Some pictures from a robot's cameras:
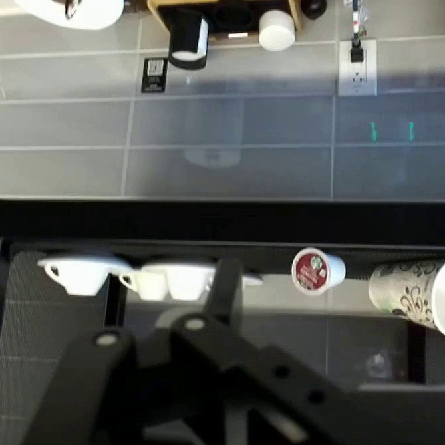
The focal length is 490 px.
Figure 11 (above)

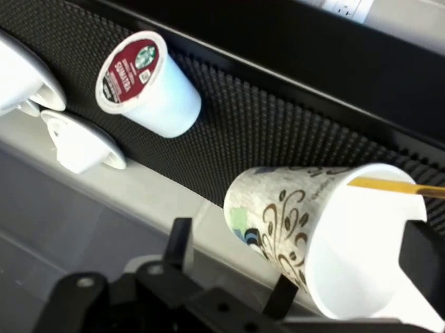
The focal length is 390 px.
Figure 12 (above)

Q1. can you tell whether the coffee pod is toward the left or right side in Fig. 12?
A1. left

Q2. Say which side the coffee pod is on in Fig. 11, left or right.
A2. right

